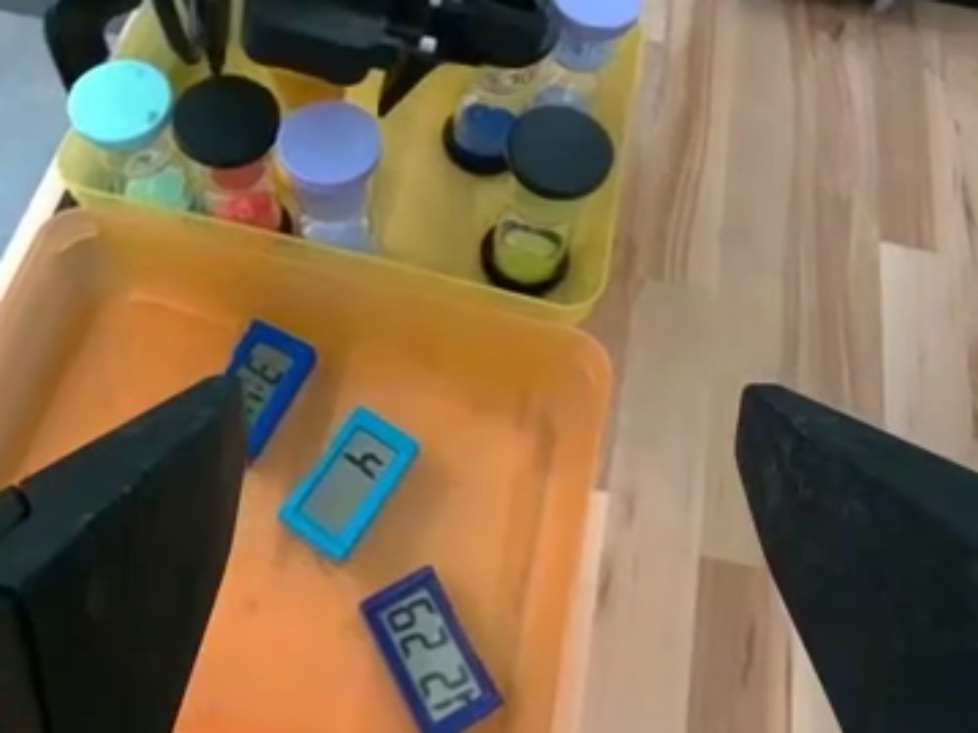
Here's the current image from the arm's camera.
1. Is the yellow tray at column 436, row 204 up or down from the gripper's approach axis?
Down.
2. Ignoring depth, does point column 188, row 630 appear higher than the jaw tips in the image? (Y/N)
N.
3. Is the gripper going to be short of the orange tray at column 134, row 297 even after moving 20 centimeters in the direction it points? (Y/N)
Y.
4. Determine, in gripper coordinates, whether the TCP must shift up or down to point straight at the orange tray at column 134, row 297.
Down.
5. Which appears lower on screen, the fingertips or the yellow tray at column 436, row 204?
The fingertips.
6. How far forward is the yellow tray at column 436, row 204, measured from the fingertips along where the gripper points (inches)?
14.5 inches.
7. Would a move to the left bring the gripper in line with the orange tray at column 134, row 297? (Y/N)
Y.
